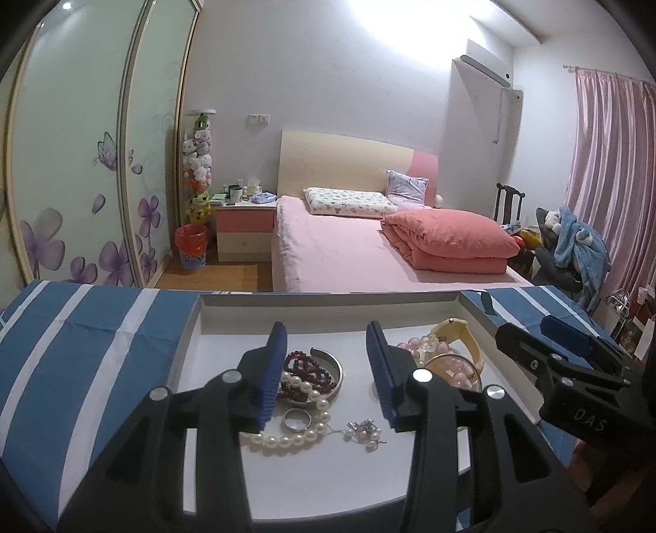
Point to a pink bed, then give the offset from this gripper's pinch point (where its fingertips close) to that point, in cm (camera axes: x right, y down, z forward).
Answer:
[349,254], offset (10.6, -9.9, 108.6)

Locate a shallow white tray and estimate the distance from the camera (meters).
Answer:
(328, 301), 0.271 meters

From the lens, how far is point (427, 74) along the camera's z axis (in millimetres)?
1758

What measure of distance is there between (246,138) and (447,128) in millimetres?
1922

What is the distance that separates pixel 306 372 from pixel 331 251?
40.36 inches

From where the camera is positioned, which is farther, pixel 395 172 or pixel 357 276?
pixel 395 172

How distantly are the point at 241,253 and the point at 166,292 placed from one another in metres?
1.648

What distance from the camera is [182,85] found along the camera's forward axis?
137.6 cm

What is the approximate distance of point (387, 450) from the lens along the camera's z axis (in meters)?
0.146

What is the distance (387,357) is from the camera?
0.087 meters

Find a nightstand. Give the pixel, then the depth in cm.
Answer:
(244, 229), 178.6 cm

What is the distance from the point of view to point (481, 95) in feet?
6.299

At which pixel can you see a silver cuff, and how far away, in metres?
[334, 369], 0.211 metres

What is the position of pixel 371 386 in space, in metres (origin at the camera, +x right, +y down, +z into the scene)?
(0.039, 0.105, 0.202)

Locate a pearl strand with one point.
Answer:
[295,437]

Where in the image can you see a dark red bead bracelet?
(308,367)

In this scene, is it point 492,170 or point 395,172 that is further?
point 492,170

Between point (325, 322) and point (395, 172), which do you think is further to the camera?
point (395, 172)

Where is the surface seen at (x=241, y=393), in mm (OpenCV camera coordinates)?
(-27, 40, 69)

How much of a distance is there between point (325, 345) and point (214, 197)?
1.864 meters

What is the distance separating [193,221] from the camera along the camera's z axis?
5.869 ft

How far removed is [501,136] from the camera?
2183 mm

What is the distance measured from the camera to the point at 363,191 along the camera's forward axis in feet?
6.798
